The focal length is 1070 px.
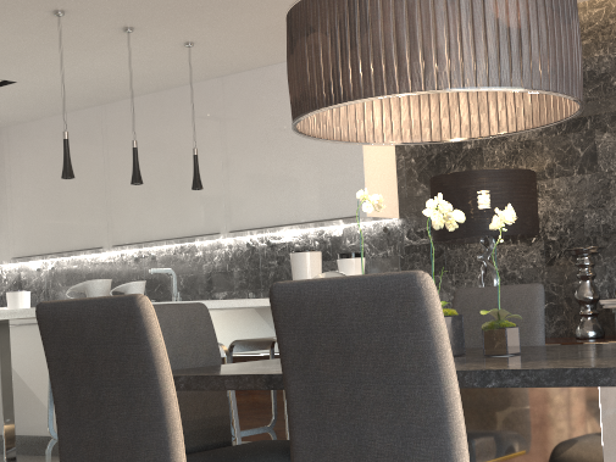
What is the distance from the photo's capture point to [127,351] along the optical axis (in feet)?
7.61

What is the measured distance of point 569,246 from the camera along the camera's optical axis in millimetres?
5988

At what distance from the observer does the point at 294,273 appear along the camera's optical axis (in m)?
6.46

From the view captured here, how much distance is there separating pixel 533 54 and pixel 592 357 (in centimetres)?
76

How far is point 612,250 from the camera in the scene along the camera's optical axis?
5.83m

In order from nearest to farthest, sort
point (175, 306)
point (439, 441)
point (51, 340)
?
1. point (439, 441)
2. point (51, 340)
3. point (175, 306)

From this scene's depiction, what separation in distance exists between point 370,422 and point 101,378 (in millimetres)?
712

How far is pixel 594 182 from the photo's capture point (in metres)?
5.91

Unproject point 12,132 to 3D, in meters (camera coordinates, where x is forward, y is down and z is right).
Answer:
(8.53, -0.76, -2.28)

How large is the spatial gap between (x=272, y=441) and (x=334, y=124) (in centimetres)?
112

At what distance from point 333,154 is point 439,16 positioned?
4019 mm

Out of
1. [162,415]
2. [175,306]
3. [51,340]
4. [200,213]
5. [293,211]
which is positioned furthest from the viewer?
[200,213]

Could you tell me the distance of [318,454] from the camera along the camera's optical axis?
203 cm

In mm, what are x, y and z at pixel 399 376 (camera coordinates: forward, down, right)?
(1901, 260, 164)

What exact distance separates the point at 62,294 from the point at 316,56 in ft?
20.6

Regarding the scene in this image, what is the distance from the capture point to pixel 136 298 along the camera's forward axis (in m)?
2.28

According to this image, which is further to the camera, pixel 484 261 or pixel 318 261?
pixel 318 261

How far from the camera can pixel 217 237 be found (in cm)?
737

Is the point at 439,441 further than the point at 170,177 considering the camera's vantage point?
No

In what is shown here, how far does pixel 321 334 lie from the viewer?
6.53 feet

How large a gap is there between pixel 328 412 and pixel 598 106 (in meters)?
4.33

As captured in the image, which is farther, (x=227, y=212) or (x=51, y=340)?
(x=227, y=212)

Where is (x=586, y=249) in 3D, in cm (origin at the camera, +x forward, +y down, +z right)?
(553, 9, 145)
